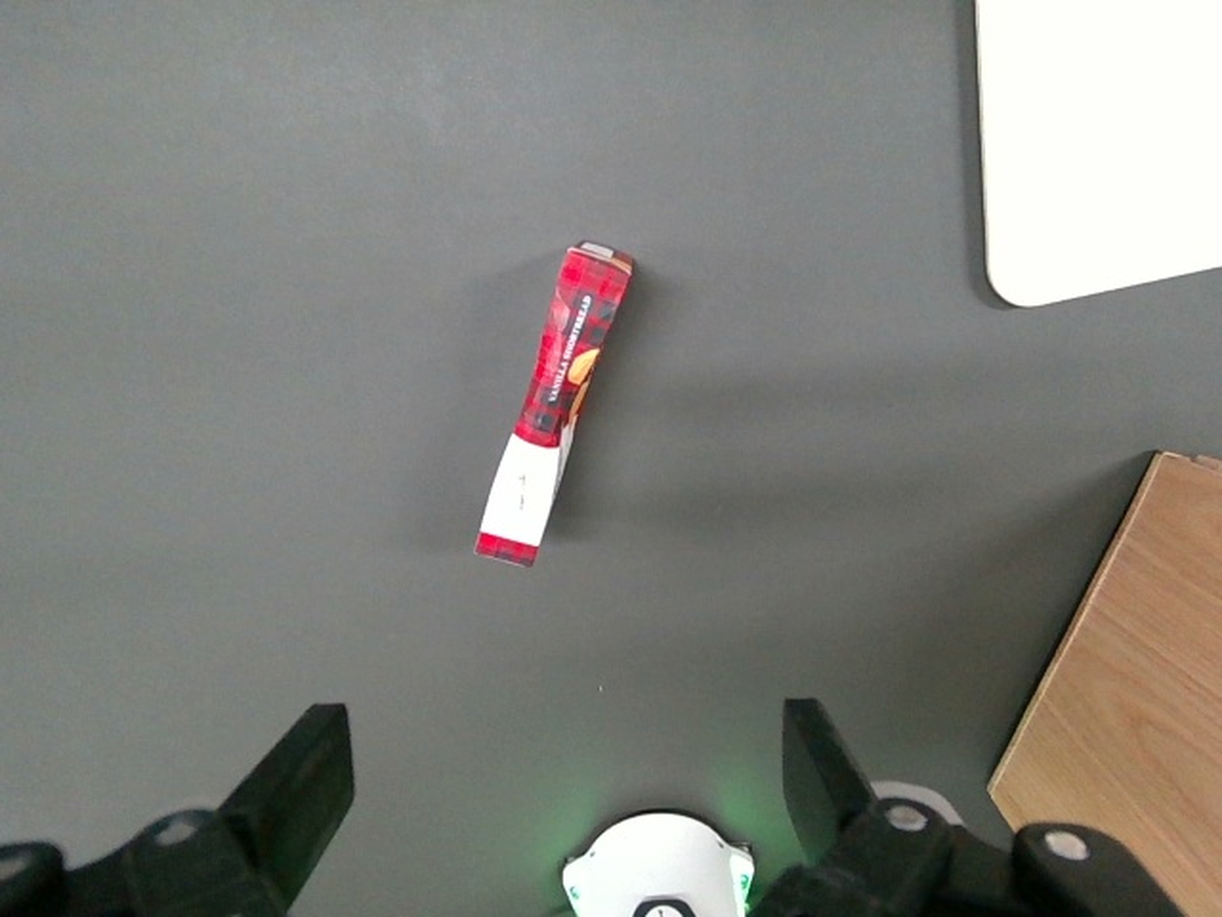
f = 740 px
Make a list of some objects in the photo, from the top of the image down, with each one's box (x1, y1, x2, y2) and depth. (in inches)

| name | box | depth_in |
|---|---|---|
| white panel | [976, 0, 1222, 306] | 19.8 |
| red plaid snack box | [475, 243, 634, 565] | 17.4 |

